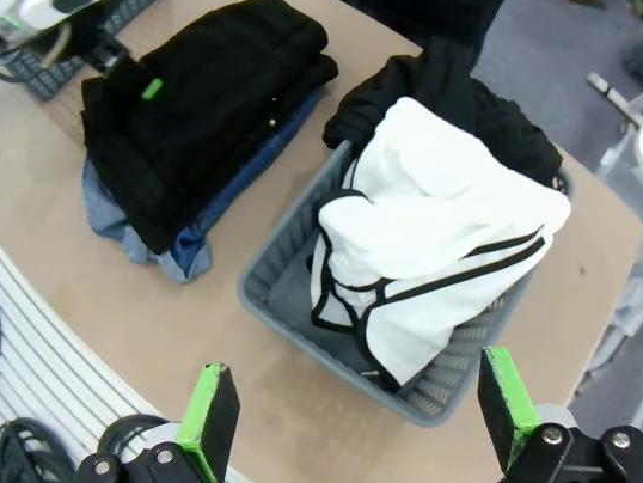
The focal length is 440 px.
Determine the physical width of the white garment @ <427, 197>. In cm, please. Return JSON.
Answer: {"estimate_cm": 18.1}
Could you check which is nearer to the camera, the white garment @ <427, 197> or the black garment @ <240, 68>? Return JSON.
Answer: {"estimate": "white garment"}
